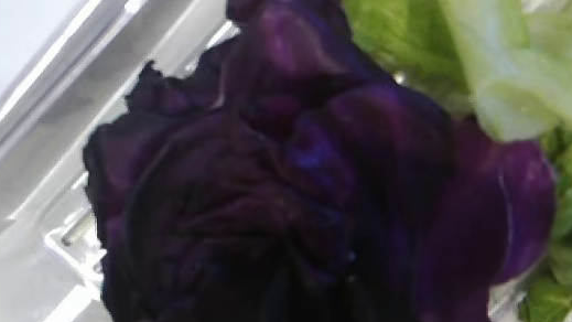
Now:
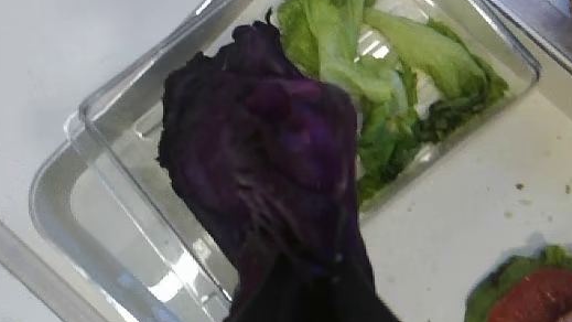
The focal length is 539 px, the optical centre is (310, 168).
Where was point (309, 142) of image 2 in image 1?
moved
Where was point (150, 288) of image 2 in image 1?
out of view
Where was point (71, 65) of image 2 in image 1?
out of view
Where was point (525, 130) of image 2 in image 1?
out of view
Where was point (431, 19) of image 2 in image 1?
out of view
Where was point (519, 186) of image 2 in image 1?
out of view
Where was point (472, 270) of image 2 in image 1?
out of view
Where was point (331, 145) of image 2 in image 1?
moved
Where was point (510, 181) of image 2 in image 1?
out of view
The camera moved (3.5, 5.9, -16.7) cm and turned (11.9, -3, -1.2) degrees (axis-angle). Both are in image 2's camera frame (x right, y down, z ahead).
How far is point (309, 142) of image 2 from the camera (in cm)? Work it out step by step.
Match in image 1: it moved, so can't triangulate
Estimated depth ≈ 10.0 cm
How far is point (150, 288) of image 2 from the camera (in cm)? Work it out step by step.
Match in image 1: out of view, so can't triangulate
Estimated depth ≈ 30.5 cm
